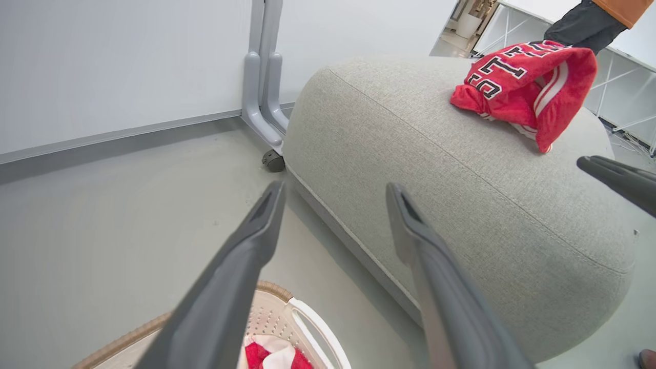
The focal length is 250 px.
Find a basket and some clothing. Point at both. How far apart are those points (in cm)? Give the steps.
Basket: at (279, 310), depth ≈ 30.1 cm
Clothing: at (525, 88), depth ≈ 31.4 cm
Offset in the image plane ≈ 41.6 cm
Depth offset = 31.4 − 30.1 = 1.3 cm
Total distance = √(offset in the image plane² + depth offset²) = √(41.6² + 1.3²) = 41.6 cm
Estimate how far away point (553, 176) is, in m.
0.294
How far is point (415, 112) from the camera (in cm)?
34.6
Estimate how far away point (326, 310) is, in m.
0.426
